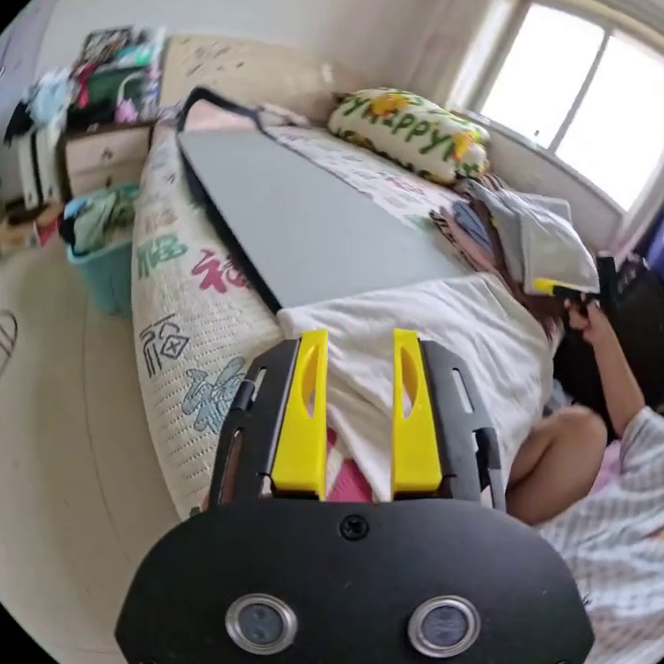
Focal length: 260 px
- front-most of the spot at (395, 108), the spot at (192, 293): the spot at (192, 293)
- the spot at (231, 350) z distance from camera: 295 mm
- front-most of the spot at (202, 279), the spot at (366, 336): the spot at (366, 336)
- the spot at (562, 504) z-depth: 317 mm
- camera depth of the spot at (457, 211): 710 mm
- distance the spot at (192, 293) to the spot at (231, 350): 120 mm
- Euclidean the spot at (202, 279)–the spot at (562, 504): 792 mm
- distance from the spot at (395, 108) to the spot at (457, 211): 1223 mm
